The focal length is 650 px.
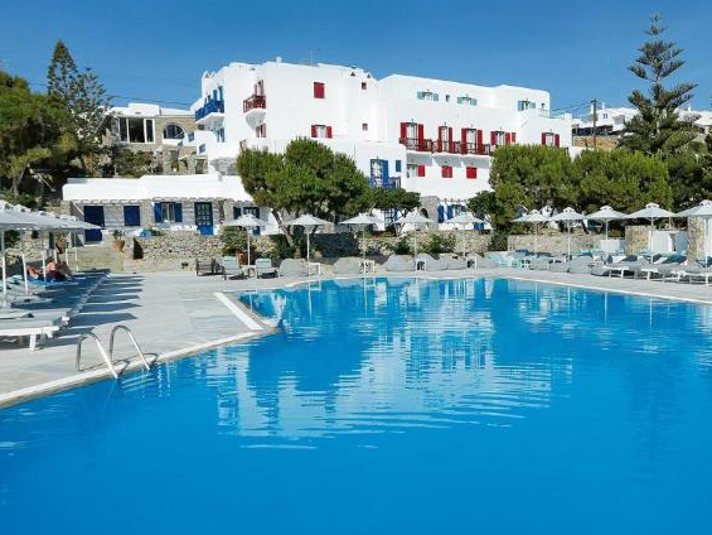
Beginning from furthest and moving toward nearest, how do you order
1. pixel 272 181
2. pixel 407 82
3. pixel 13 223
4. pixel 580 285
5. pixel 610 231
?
pixel 407 82, pixel 610 231, pixel 272 181, pixel 580 285, pixel 13 223

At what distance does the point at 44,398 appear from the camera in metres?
8.10

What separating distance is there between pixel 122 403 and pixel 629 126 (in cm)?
3885

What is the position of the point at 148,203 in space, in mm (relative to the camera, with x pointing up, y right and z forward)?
(3367, -10769, 36129)

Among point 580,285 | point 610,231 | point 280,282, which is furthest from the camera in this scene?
point 610,231

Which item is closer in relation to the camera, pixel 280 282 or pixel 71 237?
pixel 280 282

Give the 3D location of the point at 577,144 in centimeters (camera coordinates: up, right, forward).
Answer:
(1182, 2131, 5988)

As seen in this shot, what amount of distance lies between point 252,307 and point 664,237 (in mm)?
16557

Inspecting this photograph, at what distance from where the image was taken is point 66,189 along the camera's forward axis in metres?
34.2

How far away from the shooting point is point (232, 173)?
3826 centimetres

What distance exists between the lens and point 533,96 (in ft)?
156

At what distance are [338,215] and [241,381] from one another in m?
19.6

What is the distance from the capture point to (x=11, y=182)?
34.4 metres

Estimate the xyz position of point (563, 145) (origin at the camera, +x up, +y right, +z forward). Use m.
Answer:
(8.79, 15.00, 45.09)

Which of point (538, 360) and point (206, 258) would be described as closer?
point (538, 360)

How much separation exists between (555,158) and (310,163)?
1265 cm

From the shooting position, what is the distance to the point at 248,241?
2573 centimetres

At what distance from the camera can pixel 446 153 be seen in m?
40.6

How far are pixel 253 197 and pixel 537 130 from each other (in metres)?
24.2

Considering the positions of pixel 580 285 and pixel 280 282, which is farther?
pixel 280 282

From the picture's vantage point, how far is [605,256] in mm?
22759

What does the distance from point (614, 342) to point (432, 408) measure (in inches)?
183

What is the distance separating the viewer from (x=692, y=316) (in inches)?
492
